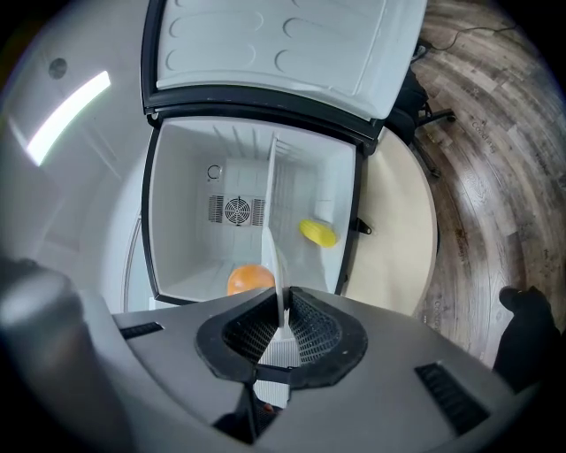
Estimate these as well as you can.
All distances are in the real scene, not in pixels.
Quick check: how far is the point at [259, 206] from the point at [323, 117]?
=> 0.309 metres
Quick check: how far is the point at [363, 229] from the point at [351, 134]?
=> 0.192 metres
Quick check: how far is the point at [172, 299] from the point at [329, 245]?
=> 0.376 metres
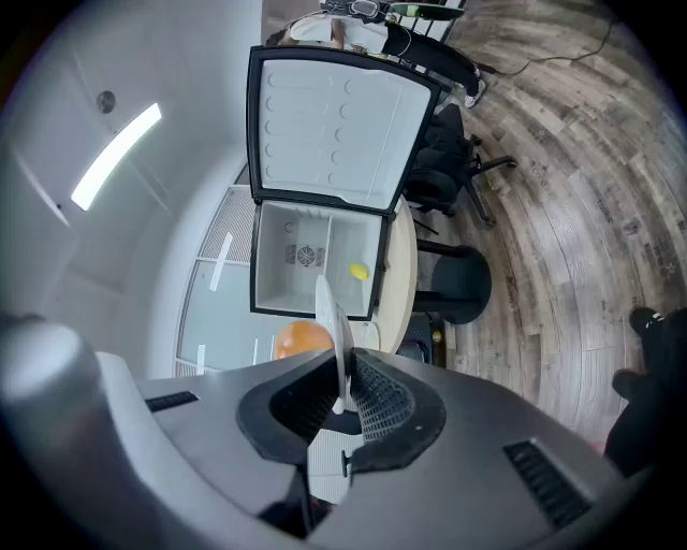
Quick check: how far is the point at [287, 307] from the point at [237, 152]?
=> 2.764 metres
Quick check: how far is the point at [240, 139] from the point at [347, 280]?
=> 3.047 metres
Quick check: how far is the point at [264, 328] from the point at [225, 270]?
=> 0.723 metres
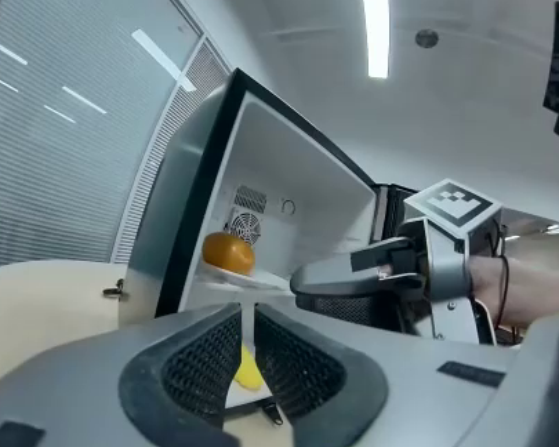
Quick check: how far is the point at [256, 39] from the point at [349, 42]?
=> 1.016 metres
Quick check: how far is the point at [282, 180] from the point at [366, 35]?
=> 1.789 metres
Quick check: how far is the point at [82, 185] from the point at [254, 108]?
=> 1.056 metres
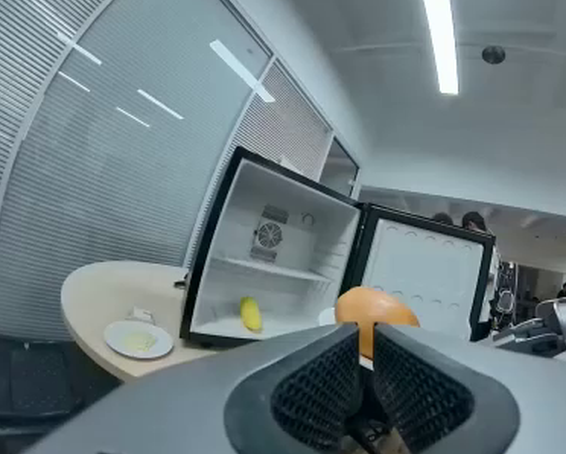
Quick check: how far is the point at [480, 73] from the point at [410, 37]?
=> 0.900 metres
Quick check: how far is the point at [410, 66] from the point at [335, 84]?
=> 0.906 metres
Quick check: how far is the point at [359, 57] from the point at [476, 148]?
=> 1.841 metres
